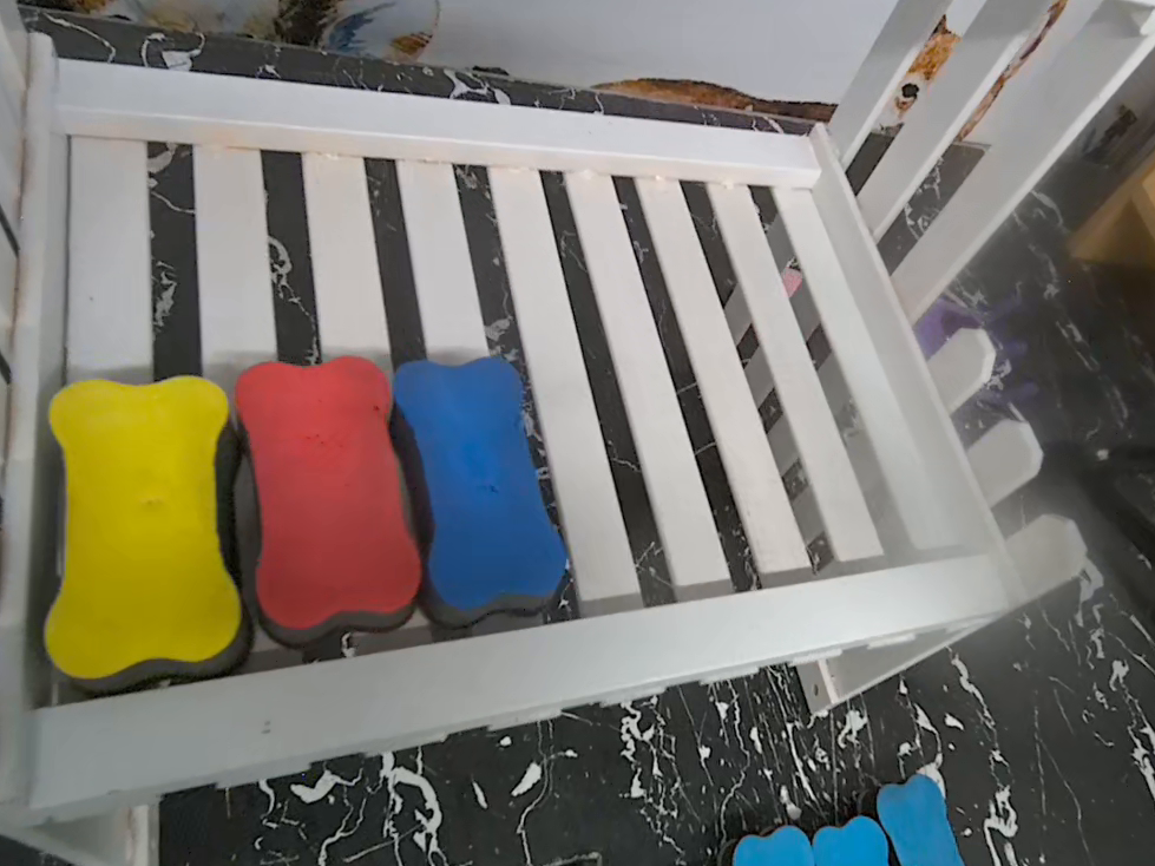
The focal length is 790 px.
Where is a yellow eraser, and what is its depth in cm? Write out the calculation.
Position in the image: (143, 526)
Opposite edges: (135, 384), (147, 683)
Apparent span = √((147 - 135)² + (683 - 384)²) = 299 px
Physical span ≈ 6.8 cm
Distance from the camera = focal length × physical span / apparent span = 790 × 6.8 / 299 = 18.0 cm
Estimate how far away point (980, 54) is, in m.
0.28
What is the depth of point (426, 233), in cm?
26.2
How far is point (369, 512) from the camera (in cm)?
19.8
